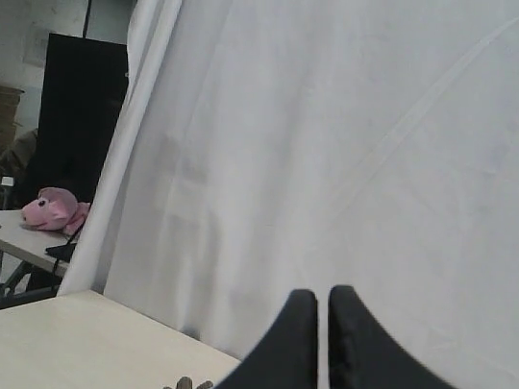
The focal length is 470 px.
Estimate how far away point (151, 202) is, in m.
0.921
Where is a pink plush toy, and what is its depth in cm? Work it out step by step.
Pixel: (56, 210)
Endpoints: (51, 230), (59, 188)
Apparent size = √((59 − 51)² + (230 − 188)²) = 43 px
True size ≈ 11.6 cm
Distance from the camera = focal length × true size ÷ apparent size = 470 × 11.6 ÷ 43 = 126.8 cm
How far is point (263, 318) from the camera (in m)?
0.853
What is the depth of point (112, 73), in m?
1.174
